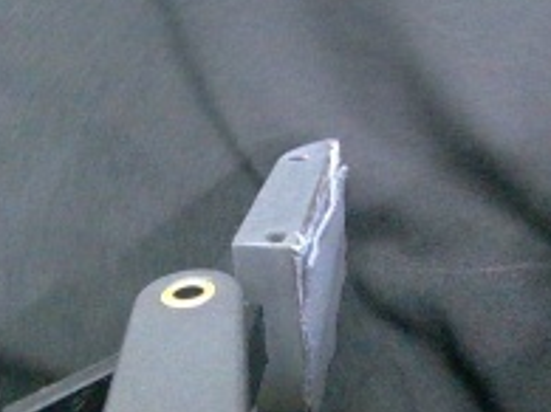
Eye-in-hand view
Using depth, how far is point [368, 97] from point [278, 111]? 2.4 cm
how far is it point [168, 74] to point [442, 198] 6.9 cm
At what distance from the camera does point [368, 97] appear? 14.5 cm
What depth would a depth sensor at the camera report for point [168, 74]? 14.6 cm
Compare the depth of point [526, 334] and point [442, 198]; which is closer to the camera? point [526, 334]
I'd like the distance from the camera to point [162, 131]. 13.3 cm
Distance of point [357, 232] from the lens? 12.4 cm
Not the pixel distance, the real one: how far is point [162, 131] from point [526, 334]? 8.3 cm
